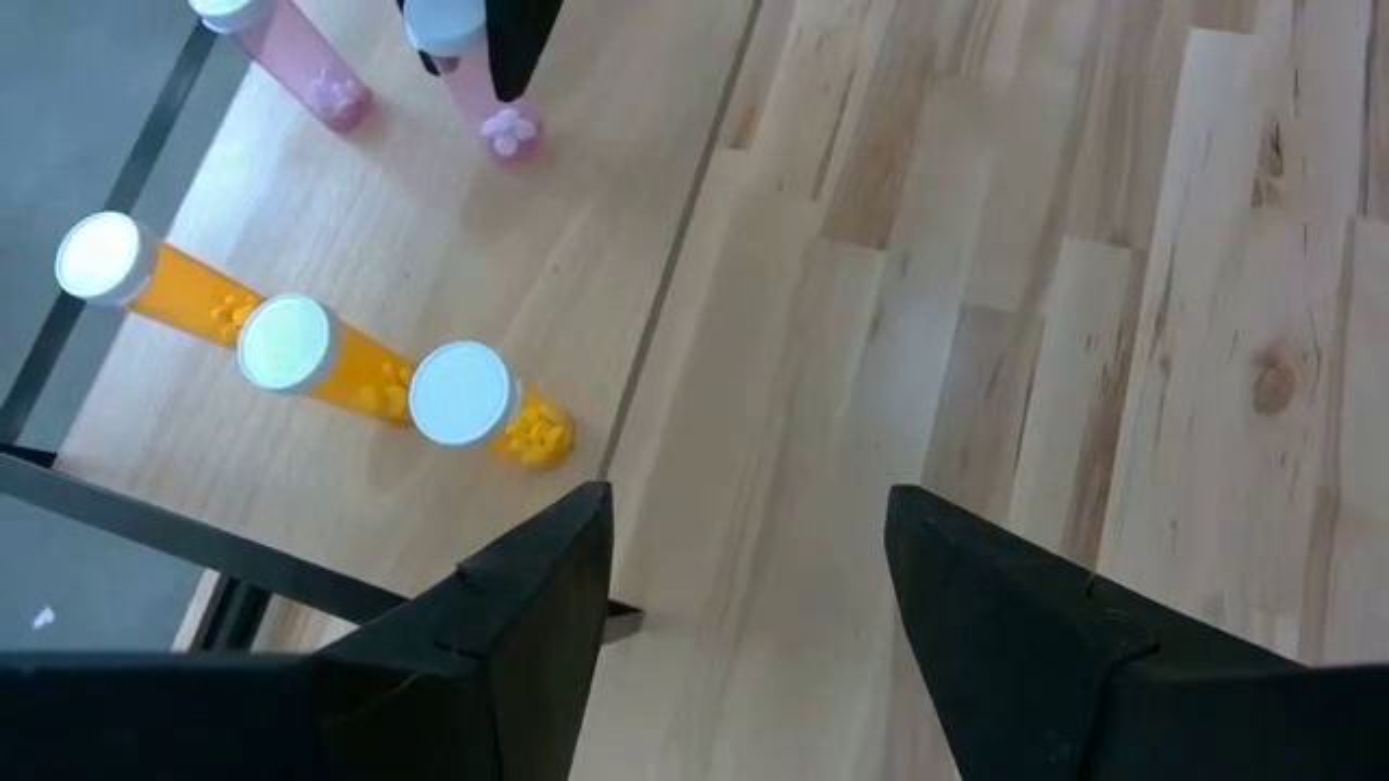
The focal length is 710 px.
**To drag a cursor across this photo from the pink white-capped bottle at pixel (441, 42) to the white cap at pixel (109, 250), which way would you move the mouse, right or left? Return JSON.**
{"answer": "left"}

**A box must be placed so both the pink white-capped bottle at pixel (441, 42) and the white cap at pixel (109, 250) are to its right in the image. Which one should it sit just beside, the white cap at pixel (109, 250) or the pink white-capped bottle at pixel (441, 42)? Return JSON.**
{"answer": "the white cap"}

